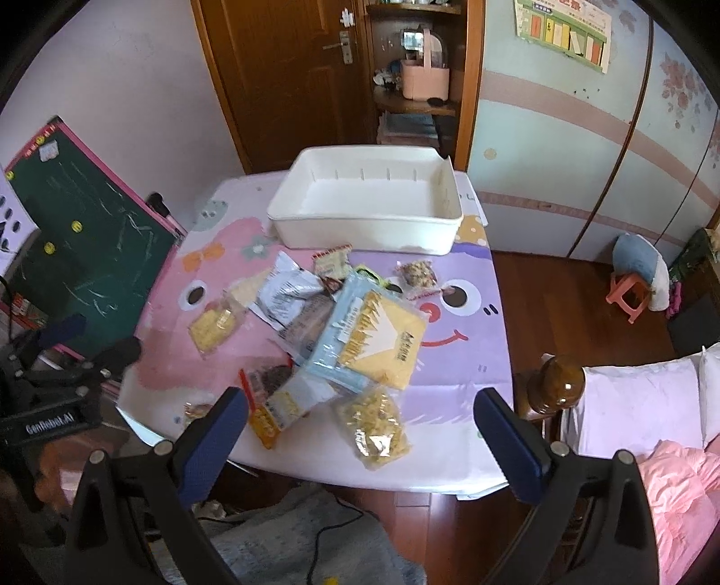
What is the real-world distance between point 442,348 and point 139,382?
52.9 centimetres

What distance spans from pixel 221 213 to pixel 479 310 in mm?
607

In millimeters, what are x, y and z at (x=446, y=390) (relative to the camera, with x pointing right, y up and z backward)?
(112, -106, -340)

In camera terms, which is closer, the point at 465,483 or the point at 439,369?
the point at 465,483

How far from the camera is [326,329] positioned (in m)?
0.325

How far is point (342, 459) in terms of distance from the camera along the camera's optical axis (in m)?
0.306

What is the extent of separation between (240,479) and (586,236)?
2.020m

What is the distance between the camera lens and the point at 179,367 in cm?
38.5

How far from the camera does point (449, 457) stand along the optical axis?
0.969 ft

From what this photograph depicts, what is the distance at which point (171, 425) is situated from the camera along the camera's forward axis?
334 millimetres

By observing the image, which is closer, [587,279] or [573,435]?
[573,435]

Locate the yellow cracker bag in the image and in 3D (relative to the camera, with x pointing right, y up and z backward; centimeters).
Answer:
[213, 326], at (-22.7, -2.5, -38.3)

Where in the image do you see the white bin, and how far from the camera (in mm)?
[364, 204], 543 mm

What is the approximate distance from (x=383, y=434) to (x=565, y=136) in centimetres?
119.1

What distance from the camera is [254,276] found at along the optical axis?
0.448 meters

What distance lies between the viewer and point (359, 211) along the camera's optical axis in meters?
0.533

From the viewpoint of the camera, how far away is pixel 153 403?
13.90 inches

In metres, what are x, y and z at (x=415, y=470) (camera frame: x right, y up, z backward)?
(0.067, -0.197, -0.292)

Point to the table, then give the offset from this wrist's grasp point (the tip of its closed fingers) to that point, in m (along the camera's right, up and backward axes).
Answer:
(454, 369), offset (0.126, -0.044, -0.224)

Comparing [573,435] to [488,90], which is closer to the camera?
[573,435]
